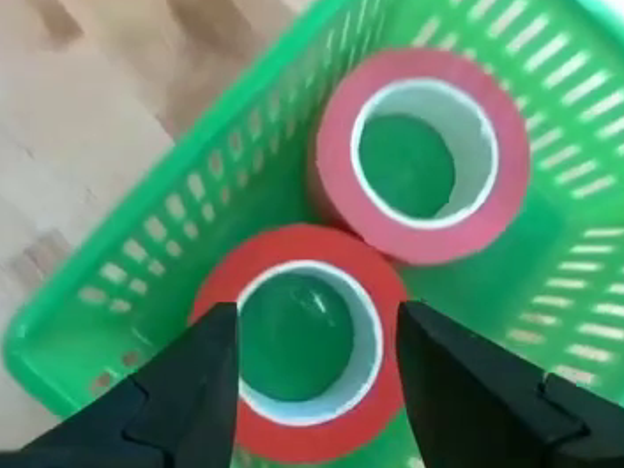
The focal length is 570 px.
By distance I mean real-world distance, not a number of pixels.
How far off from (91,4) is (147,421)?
0.157 meters

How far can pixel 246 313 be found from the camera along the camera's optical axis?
0.560 feet

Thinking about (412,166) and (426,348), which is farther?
(412,166)

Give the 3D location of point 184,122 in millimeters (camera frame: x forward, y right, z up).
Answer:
(179, -40, 35)

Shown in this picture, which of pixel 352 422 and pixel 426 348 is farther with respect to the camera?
pixel 352 422

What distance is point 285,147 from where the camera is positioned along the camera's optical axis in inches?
6.86

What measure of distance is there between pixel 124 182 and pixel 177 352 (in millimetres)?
103

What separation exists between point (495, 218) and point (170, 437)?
12.1 centimetres

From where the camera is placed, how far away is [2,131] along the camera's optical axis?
16.9 cm

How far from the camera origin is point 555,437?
2.56 inches

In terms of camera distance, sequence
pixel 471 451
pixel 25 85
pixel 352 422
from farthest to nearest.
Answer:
pixel 25 85 > pixel 352 422 > pixel 471 451

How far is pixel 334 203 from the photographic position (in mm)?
154

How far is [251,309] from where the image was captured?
0.561 ft

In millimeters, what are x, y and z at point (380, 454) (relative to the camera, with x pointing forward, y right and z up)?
(170, 20, -65)

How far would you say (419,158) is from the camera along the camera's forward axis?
183 millimetres

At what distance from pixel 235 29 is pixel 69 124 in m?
0.061

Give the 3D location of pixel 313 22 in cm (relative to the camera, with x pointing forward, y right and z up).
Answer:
(12.3, 0.0, 4.5)

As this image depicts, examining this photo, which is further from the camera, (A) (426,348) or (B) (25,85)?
(B) (25,85)

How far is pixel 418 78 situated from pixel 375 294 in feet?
0.196

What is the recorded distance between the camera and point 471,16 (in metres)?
0.164

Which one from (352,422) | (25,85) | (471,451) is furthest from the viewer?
(25,85)

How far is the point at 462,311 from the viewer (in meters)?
0.185

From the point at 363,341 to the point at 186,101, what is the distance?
91 millimetres
